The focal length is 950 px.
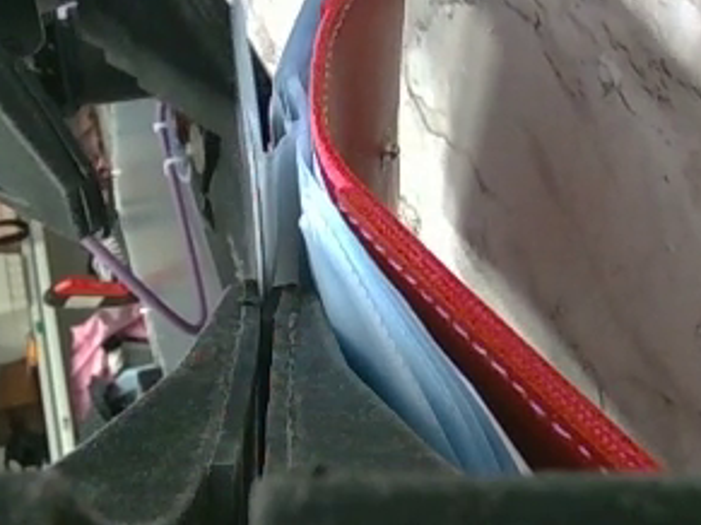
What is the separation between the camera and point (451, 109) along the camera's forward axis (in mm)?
242

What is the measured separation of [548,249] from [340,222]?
0.349ft

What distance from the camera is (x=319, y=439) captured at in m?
0.087

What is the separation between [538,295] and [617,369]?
30 millimetres

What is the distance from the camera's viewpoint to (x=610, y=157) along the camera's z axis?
0.182 meters

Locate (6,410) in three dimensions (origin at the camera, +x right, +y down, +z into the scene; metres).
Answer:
(-0.901, 0.385, 2.473)

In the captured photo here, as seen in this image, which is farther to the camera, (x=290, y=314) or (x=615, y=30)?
(x=615, y=30)

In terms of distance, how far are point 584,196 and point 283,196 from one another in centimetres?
8.3

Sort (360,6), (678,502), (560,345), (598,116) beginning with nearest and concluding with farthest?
(678,502) < (360,6) < (598,116) < (560,345)

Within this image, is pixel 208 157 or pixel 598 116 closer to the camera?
pixel 598 116

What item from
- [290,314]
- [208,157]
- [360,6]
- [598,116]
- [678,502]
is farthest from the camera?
[208,157]

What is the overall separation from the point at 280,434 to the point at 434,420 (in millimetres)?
16

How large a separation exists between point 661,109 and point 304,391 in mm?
97

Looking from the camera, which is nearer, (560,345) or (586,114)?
(586,114)

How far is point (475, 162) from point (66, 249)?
2.577 metres

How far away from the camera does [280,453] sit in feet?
0.271

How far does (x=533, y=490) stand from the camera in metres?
0.034

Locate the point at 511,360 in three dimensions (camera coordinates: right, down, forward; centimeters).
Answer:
(1.6, 0.9, 9.3)

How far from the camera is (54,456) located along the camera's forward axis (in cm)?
221.6

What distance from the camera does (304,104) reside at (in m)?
0.135

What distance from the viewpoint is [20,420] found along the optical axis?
8.070ft

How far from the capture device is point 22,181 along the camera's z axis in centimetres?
17.3

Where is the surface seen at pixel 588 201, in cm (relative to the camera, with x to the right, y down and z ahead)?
(4.8, -1.3, 19.2)
